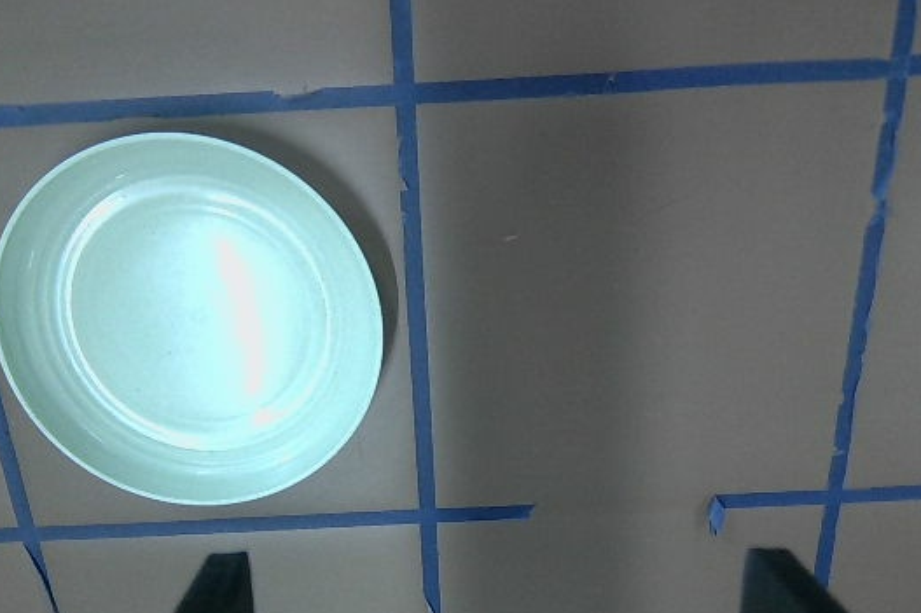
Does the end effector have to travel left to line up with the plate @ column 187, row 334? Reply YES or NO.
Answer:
YES
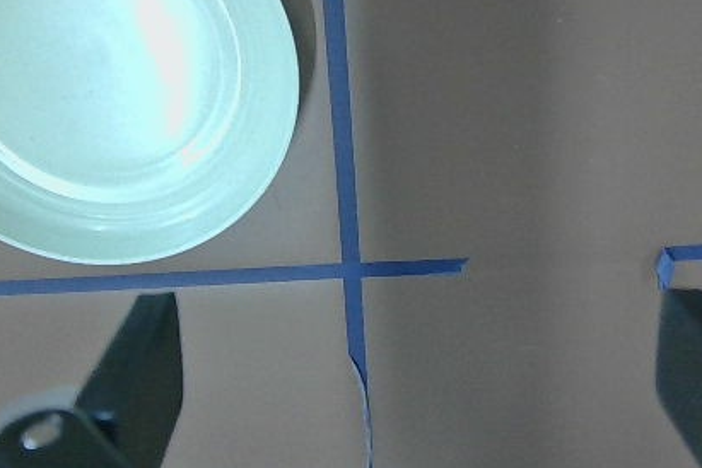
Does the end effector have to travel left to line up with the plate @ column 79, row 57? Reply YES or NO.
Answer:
YES
